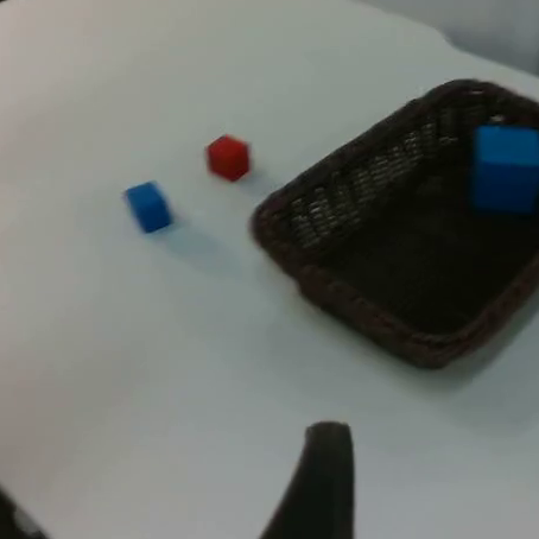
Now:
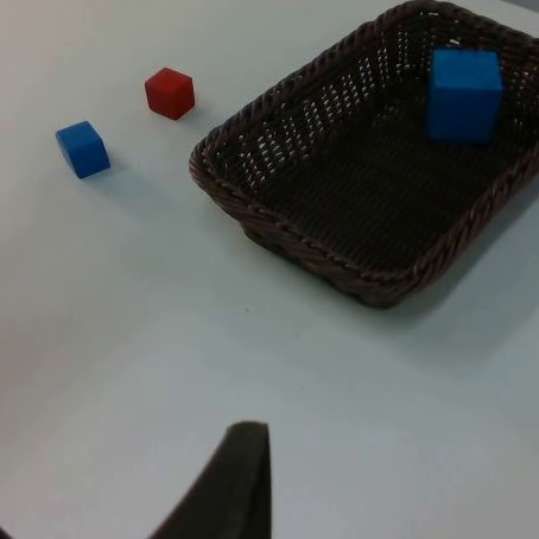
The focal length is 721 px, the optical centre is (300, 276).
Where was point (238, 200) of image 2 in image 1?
[293, 260]
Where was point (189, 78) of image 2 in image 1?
[247, 144]
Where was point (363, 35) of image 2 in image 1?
[410, 111]
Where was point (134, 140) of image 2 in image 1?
[195, 200]
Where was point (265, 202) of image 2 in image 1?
[318, 263]
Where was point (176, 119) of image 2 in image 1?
[235, 180]
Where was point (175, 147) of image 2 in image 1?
[234, 207]
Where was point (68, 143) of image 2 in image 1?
[136, 201]
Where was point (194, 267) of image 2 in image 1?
[249, 322]
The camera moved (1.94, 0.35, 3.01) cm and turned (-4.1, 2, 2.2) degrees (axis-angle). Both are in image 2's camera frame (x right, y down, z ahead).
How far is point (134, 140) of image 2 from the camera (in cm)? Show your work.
In image 1: (195, 200)
Lens distortion: small
Without the rotation = (195, 200) rotated by (4.1, -2, -2.2) degrees = (164, 151)
Shift in x = 164 − 134 = 30 px
Pixels from centre = 164 − 300 = -136 px
Depth = (focal length × move right − pixels from centre × move ahead) ÷ shift = (721 × 1.94 − (-136) × 3.01) ÷ 30 = (1398.74 − (-409.36)) ÷ 30 = 1808.1 ÷ 30 = 60.3 cm
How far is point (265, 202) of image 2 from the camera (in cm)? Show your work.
In image 1: (318, 263)
Lens distortion: small
Without the rotation = (318, 263) rotated by (4.1, -2, -2.2) degrees = (291, 211)
Shift in x = 291 − 265 = 26 px
Pixels from centre = 291 − 300 = -9 px
Depth = (focal length × move right − pixels from centre × move ahead) ÷ shift = (721 × 1.94 − (-9) × 3.01) ÷ 26 = (1398.74 − (-27.09)) ÷ 26 = 1425.83 ÷ 26 = 54.8 cm
